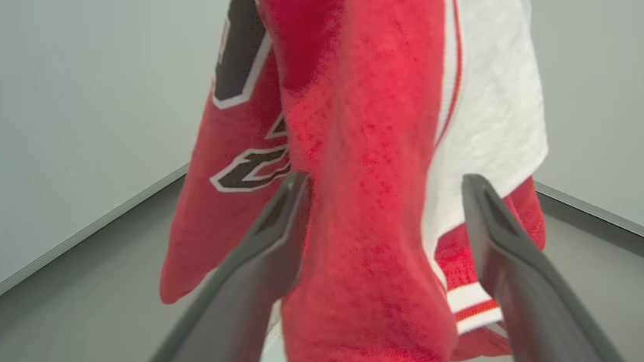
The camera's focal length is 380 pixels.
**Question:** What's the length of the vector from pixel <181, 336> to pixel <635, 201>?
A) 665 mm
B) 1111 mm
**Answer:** A) 665 mm

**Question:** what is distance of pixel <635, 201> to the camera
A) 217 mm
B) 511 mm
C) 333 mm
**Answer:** B) 511 mm

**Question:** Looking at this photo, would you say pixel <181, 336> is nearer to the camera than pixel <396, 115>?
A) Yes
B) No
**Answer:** A) Yes

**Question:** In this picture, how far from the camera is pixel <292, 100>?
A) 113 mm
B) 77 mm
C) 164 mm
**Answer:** A) 113 mm

